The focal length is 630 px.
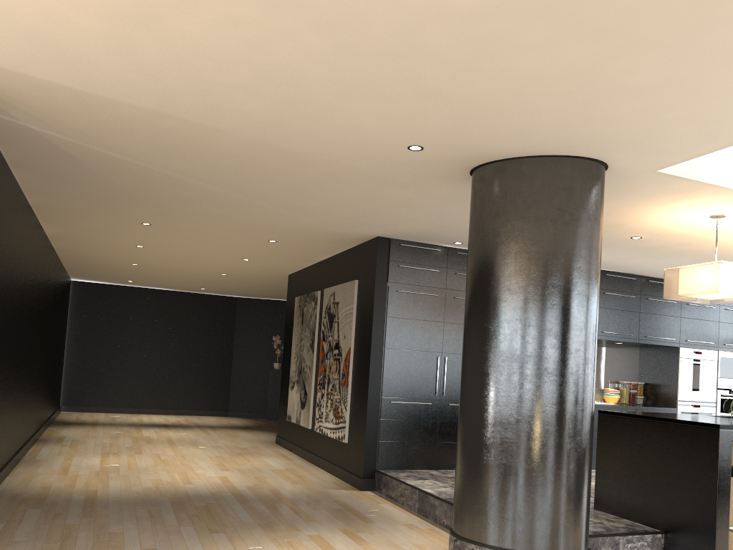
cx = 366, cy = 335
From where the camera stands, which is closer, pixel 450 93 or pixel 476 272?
pixel 450 93

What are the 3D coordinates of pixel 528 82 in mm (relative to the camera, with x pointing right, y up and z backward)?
(790, 1231, -3078)

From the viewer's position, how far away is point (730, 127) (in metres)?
3.45

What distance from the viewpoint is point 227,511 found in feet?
17.7

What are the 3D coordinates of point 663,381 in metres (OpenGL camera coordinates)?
(4.06, -0.62, -8.63)

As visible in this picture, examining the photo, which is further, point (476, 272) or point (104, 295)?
point (104, 295)

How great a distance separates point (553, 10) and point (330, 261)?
5987 mm

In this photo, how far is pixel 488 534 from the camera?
4042 millimetres

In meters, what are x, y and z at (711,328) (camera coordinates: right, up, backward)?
(4.74, 0.10, -8.66)

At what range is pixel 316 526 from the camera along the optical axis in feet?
16.8

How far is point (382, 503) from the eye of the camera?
616 centimetres

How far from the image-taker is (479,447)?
4.14m

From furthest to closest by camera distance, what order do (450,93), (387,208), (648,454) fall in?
(387,208), (648,454), (450,93)

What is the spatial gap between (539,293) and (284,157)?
6.52ft

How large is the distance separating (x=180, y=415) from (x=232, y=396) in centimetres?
121

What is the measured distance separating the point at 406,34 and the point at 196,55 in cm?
103

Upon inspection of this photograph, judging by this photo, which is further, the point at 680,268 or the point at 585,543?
the point at 680,268

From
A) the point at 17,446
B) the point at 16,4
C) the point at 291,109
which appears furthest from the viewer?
the point at 17,446

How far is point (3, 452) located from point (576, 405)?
5.25 m

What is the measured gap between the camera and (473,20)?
2568 millimetres

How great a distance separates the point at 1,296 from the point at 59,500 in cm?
179

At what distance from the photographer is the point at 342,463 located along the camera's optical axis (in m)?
7.31

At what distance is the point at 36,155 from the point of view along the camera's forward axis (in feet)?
15.6
